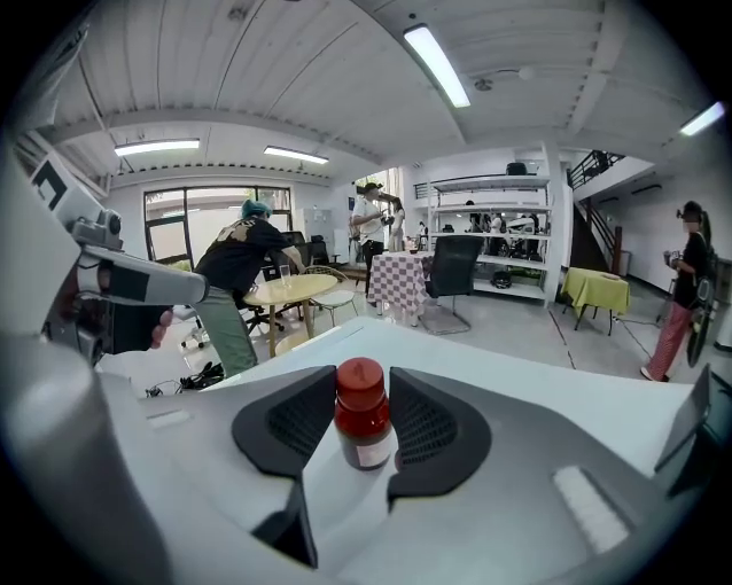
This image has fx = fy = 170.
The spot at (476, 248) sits 145.1 cm from the camera.
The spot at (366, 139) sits 265.3 cm from the camera.
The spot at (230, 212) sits 342.9 cm from the camera.
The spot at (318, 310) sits 256.0 cm from the camera.
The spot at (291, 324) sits 222.5 cm from the camera.
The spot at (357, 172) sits 402.0 cm from the camera.
